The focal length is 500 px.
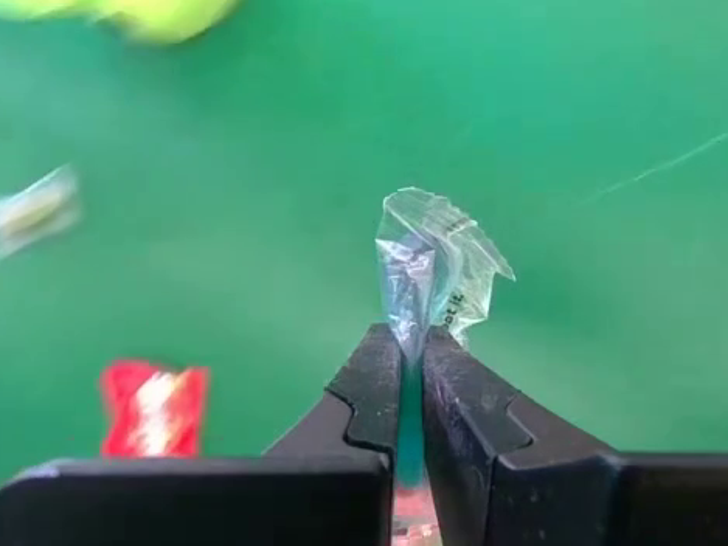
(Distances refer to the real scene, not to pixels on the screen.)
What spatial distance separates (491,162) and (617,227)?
0.222 ft

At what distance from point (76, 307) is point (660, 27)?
36.8 cm

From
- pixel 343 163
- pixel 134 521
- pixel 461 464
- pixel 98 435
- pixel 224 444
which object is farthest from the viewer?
pixel 98 435

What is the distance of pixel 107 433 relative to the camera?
1.071ft

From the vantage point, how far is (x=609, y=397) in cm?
24.2

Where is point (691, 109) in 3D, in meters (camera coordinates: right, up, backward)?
(0.151, 0.075, -0.228)

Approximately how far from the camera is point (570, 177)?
0.244m

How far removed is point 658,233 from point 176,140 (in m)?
0.270

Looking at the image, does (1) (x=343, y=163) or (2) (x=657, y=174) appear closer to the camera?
(2) (x=657, y=174)

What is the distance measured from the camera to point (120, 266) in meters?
0.321

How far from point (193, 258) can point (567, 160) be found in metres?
0.216

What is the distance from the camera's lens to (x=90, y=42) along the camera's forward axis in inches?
12.75

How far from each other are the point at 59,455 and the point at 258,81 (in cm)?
27.8

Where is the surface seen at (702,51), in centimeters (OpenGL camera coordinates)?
(15.5, 10.1, -22.6)

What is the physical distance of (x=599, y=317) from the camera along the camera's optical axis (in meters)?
0.242

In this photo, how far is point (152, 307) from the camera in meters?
0.315

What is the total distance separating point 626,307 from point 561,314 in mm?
30

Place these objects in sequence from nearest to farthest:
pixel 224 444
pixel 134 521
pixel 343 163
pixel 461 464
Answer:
pixel 134 521, pixel 461 464, pixel 343 163, pixel 224 444

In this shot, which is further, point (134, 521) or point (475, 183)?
point (475, 183)

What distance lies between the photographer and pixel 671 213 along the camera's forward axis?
0.762 ft

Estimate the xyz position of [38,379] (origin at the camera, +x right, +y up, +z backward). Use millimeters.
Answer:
(-221, -72, -343)

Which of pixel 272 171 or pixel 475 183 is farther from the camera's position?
pixel 272 171

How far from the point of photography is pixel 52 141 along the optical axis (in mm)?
335
